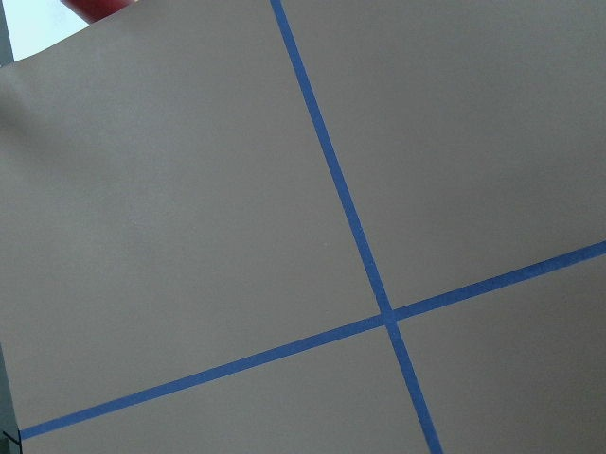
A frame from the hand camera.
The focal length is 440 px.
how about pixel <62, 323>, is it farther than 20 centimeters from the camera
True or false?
True
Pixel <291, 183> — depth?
Roughly 41.6 centimeters
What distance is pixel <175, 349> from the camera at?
Roughly 42.3 centimeters
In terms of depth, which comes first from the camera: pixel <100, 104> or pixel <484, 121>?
Pixel <484, 121>
